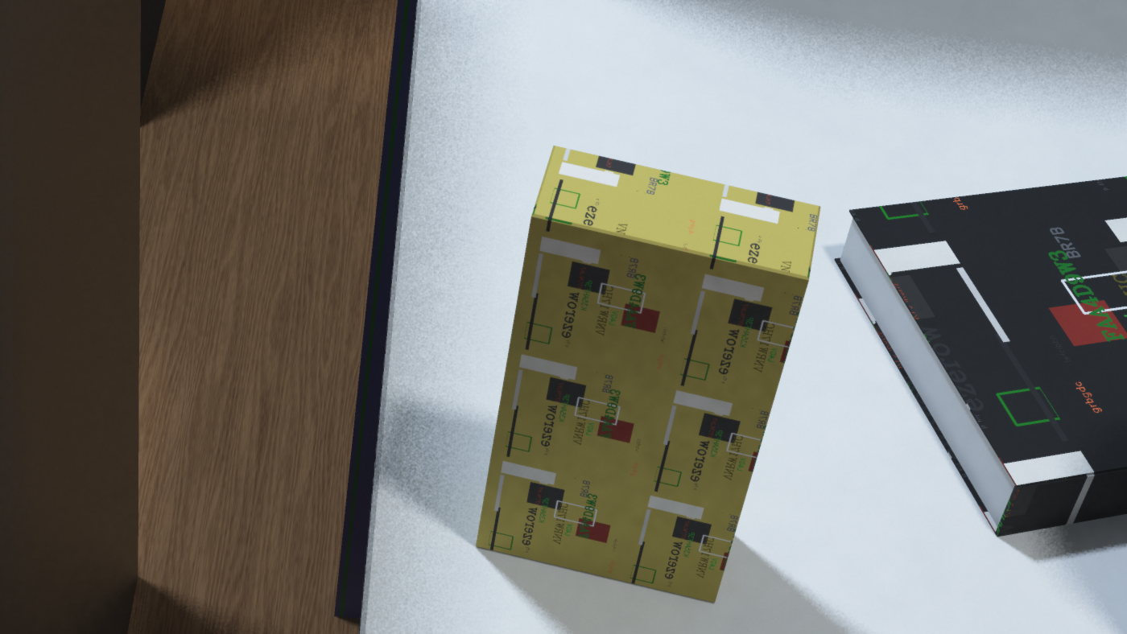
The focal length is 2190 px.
Can I get the width of the box?
A. 206 millimetres
B. 446 millimetres
C. 95 millimetres
D. 44 millimetres
=> C.
Find the depth of the box.
A. 1495 millimetres
B. 5596 millimetres
C. 773 millimetres
D. 2893 millimetres
=> C.
